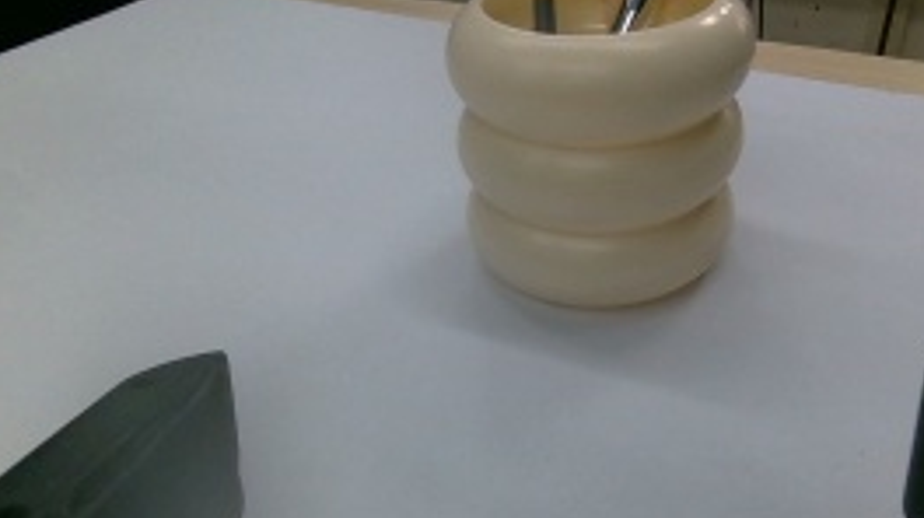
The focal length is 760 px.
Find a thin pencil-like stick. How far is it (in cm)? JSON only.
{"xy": [547, 12], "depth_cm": 26.8}
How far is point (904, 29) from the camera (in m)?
1.363
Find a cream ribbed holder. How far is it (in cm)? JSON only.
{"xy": [603, 127], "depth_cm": 22.7}
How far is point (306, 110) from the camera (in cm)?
44.3
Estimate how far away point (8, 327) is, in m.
0.301
